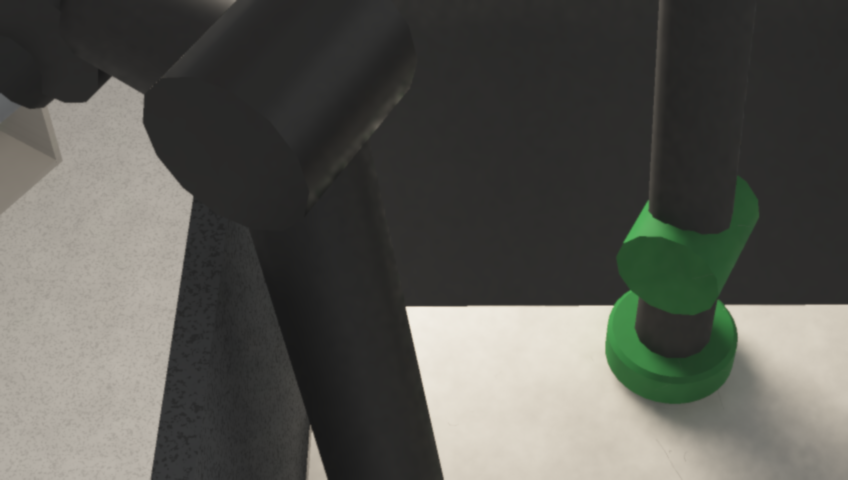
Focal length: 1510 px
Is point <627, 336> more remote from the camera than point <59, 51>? Yes
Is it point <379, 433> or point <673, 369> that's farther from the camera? point <673, 369>
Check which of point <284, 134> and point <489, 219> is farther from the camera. point <489, 219>
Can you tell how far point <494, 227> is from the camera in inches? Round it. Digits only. 65
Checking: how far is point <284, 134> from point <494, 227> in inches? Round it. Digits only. 41
